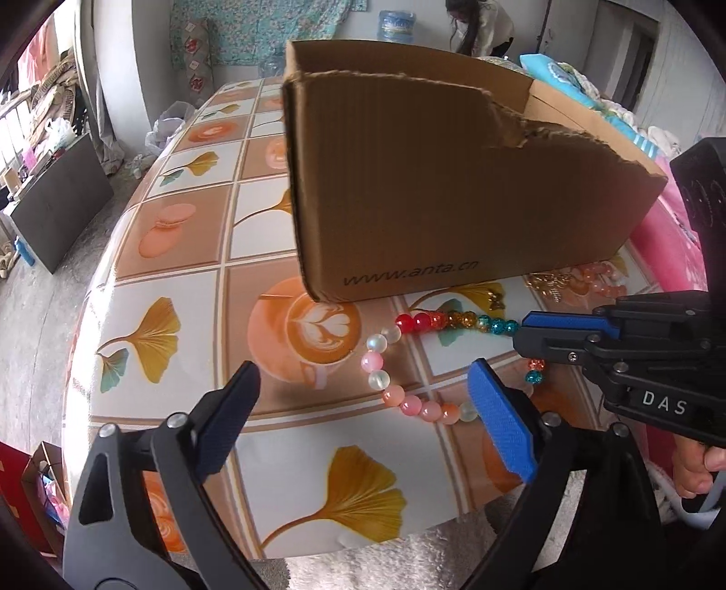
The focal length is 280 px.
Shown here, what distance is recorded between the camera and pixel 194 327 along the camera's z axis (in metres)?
0.131

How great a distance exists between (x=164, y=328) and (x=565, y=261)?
0.277 metres

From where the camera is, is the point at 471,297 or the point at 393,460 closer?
the point at 393,460

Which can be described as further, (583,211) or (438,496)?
(583,211)

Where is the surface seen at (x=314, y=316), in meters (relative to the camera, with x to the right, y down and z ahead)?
(-0.027, 0.014, 0.145)

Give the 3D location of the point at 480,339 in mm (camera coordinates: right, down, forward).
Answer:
(64, 28, 144)

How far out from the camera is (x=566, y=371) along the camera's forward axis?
0.134 m

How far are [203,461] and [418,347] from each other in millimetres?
111

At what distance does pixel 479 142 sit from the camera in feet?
0.266

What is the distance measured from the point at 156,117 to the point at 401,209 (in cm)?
183.8

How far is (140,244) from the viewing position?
0.161 m

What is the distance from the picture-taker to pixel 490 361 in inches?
5.40

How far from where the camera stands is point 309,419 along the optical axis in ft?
0.372

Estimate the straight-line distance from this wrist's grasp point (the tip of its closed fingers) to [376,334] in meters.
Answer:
0.017

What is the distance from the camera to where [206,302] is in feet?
0.464

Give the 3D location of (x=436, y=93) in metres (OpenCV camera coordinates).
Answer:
(0.021, -0.057, 0.064)

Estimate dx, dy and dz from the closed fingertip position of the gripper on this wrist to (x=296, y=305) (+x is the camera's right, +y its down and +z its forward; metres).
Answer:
(-0.037, -0.026, 0.017)

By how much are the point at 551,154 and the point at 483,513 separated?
16.3cm

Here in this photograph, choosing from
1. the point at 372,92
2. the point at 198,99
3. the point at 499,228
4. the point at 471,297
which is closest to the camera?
the point at 372,92

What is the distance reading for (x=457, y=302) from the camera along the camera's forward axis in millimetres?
158

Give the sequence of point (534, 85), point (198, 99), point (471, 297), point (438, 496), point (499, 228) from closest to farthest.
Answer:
point (438, 496) < point (499, 228) < point (471, 297) < point (534, 85) < point (198, 99)

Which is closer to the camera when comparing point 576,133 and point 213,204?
point 576,133

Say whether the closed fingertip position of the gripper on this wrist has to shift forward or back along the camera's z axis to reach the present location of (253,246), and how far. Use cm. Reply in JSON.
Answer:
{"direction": "forward", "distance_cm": 3.8}

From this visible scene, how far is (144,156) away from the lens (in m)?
1.079

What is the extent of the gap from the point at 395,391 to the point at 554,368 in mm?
102

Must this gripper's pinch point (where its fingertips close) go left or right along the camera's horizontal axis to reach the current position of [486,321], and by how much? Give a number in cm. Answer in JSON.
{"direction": "right", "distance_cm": 6.9}

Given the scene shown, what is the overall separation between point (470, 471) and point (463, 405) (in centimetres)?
3.4
